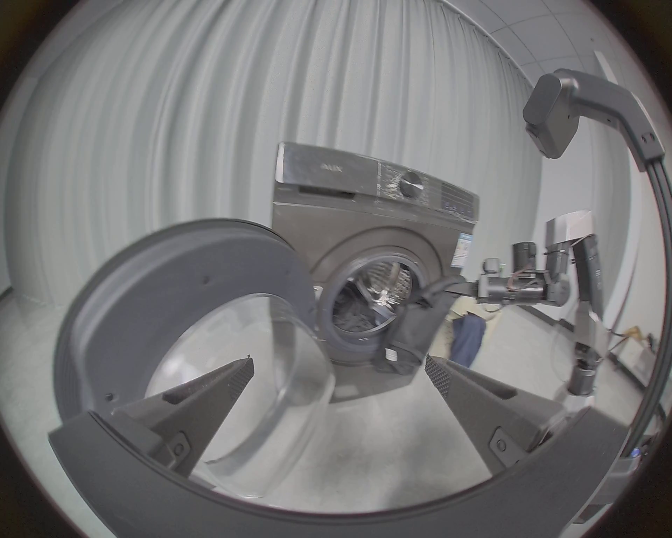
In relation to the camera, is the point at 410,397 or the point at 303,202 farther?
the point at 410,397

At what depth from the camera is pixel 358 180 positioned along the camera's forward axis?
35.4 cm

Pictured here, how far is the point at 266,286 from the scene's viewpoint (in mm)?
222

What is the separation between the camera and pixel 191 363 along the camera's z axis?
13.0cm

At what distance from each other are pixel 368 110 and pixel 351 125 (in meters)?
0.128

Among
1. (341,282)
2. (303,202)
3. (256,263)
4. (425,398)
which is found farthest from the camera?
(425,398)

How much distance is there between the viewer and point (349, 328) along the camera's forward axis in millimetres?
693

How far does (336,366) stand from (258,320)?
422 mm

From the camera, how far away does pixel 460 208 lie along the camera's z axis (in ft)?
1.433

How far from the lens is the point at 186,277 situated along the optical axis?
120 millimetres

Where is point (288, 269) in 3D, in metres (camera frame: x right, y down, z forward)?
(-0.070, 0.002, 0.261)

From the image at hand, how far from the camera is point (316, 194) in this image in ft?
1.154

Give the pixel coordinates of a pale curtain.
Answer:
[175,125]

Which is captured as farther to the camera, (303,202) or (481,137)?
(481,137)

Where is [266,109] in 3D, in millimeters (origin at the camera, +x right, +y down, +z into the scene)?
(-288, -660, 574)

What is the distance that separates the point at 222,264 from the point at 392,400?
2.742 feet

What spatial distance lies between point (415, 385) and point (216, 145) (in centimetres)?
137.5

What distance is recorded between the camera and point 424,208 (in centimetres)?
41.5
